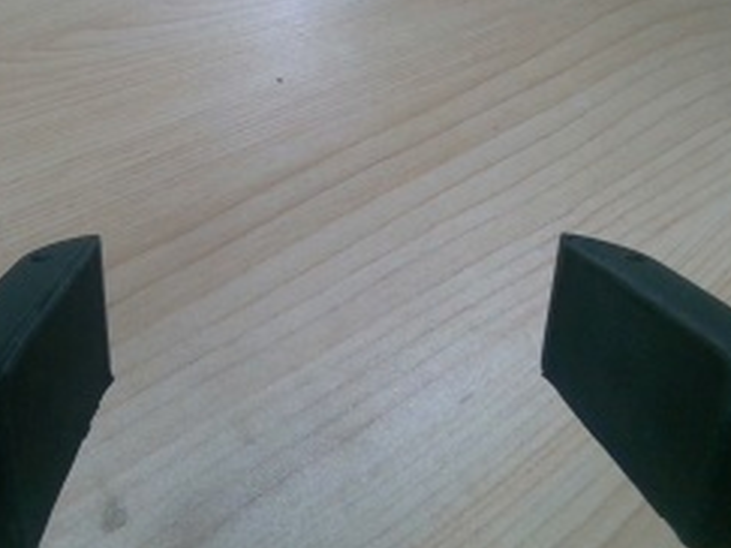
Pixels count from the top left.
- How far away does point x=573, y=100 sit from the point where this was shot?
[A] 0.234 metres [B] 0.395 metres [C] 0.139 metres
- [A] 0.234 metres
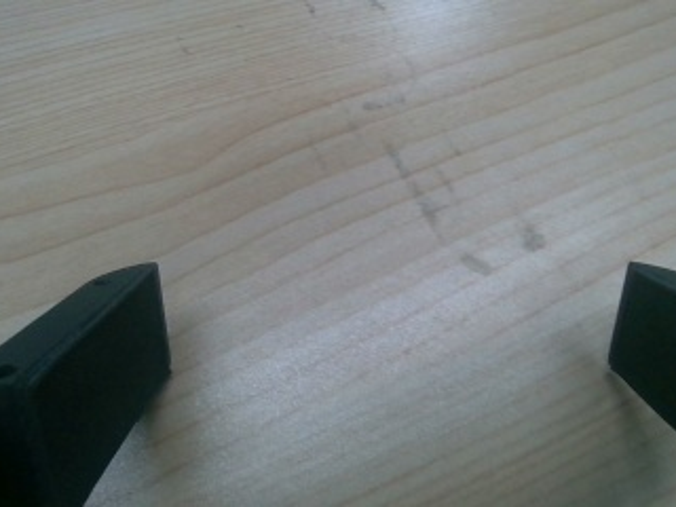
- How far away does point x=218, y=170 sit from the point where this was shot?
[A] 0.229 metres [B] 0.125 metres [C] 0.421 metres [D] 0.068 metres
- [B] 0.125 metres
